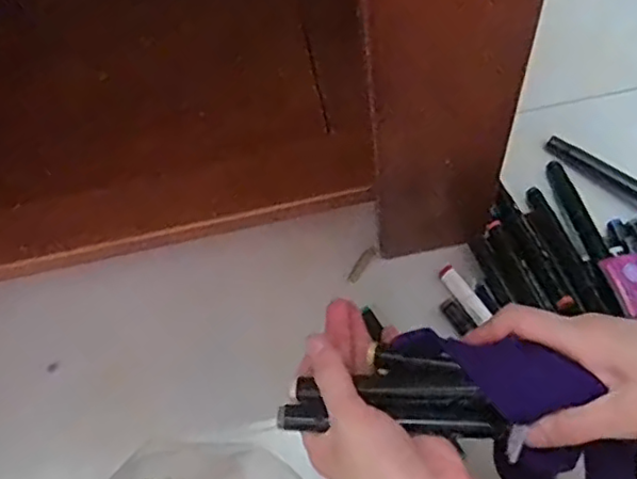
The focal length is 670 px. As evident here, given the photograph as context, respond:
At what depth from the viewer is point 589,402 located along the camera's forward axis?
0.35 m

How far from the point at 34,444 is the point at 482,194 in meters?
0.53

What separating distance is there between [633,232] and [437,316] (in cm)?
18.9

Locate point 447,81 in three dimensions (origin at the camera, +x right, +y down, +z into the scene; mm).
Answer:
(77, -94, 392)

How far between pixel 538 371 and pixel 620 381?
4.2 cm

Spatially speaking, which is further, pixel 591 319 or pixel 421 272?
pixel 421 272

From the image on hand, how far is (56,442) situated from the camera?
0.74 meters

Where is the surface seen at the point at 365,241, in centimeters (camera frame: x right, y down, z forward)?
(4.4, 0.2, 62.4)

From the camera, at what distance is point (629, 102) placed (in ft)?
2.19

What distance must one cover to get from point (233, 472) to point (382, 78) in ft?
1.16

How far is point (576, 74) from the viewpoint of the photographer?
43.72 inches

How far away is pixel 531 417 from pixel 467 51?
0.665 ft

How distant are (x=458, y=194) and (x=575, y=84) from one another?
0.66 metres

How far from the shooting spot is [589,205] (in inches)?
24.93

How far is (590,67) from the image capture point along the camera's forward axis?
3.592 ft

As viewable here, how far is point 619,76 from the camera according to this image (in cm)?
108.1

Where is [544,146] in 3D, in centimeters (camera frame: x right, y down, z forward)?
(22.6, -9.2, 65.5)

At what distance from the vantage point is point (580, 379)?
0.35 metres

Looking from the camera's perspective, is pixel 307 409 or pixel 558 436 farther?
pixel 307 409

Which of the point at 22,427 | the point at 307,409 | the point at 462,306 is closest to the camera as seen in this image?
the point at 307,409

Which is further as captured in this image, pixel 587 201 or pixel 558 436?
pixel 587 201

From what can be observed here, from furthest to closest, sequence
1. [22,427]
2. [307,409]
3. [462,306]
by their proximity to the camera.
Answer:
[22,427]
[462,306]
[307,409]

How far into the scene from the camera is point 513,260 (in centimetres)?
59.2
